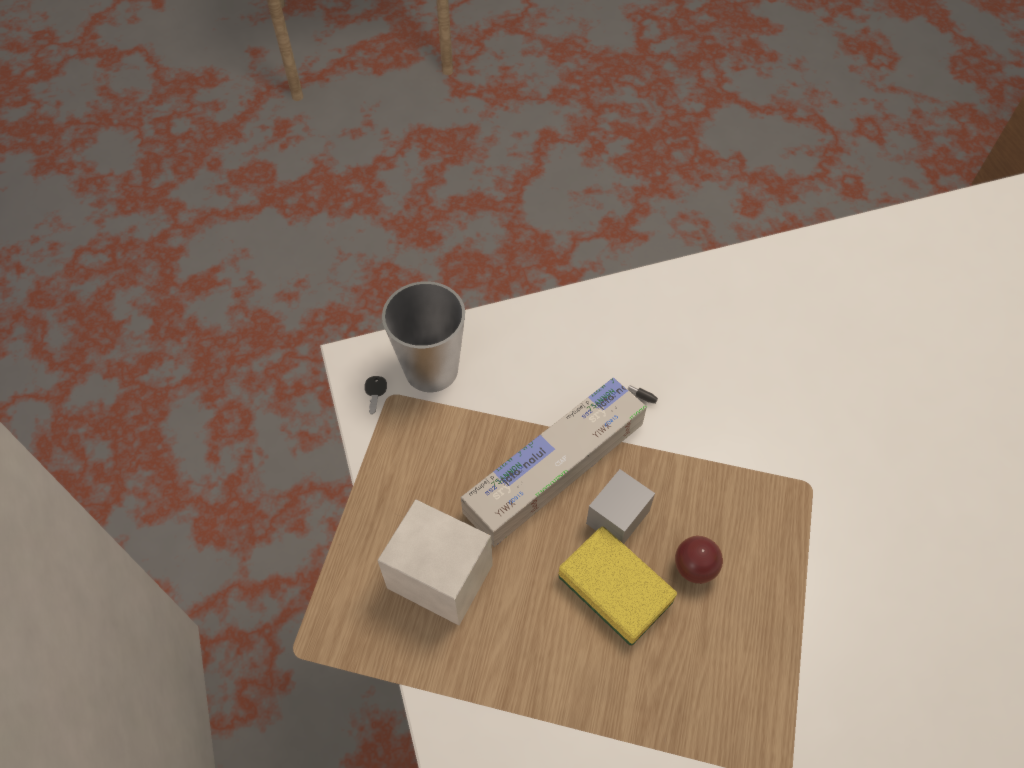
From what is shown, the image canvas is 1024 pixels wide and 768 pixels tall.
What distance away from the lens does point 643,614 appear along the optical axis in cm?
78.7

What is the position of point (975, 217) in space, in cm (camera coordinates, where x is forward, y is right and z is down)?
(106.7, 55.0, -19.8)

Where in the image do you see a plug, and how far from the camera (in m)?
(643, 394), 0.926 m

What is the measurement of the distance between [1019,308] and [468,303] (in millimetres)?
1107

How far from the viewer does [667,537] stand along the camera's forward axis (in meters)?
0.85

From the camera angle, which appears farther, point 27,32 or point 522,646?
point 27,32

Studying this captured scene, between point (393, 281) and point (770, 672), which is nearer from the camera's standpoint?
point (770, 672)

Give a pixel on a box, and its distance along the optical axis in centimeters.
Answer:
(436, 561), 76.4 centimeters

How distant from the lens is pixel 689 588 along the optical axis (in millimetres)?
825

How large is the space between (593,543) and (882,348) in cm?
39.9

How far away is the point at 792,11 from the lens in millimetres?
2407

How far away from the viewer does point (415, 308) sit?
91.3 centimetres

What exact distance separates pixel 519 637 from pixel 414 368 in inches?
10.93

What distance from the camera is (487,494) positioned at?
0.83 m

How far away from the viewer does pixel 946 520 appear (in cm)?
86.0

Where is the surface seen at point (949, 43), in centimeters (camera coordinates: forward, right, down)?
(233.5, 113.5, -88.4)

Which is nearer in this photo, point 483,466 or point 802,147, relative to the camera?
point 483,466

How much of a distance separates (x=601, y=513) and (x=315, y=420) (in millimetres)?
1025

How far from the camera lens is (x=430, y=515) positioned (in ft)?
2.58
